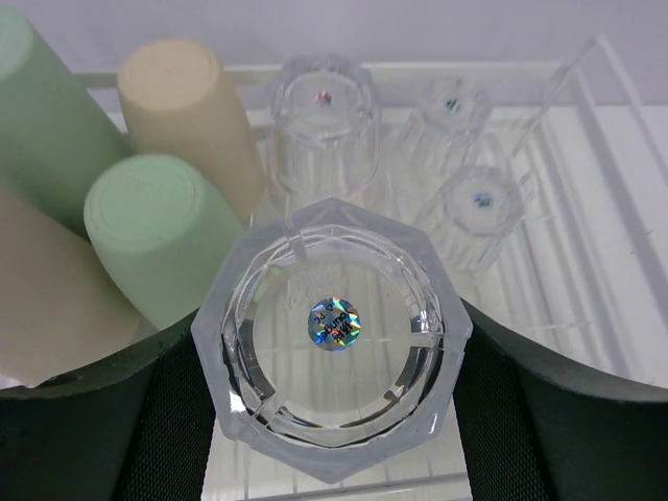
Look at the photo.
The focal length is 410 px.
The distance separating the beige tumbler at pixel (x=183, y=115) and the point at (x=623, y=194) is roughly thirty-nine centimetres.
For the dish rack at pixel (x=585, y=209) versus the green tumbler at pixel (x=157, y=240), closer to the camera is the green tumbler.
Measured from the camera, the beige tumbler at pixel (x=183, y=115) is twenty-one centimetres away.
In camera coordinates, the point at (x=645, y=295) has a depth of thirty-four centimetres.
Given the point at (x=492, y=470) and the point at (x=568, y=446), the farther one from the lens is the point at (x=492, y=470).
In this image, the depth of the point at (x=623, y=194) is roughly thirty-eight centimetres.
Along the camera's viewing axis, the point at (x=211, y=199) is nineteen centimetres out.
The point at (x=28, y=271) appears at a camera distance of eighteen centimetres.
